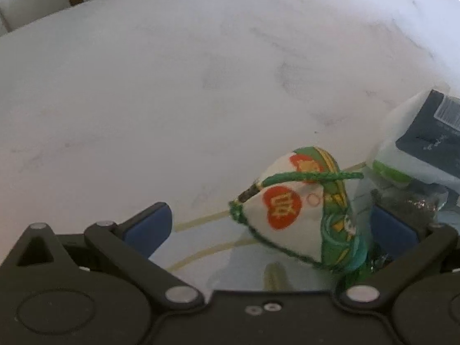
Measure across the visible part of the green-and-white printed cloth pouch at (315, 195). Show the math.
True size ≈ 5.6 cm
Opposite edges: (286, 254), (335, 159)
Size in the image = √((335 − 286)² + (254 − 159)²) = 107 px
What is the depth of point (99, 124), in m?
0.208
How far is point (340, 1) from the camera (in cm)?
31.5
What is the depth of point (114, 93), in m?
0.225
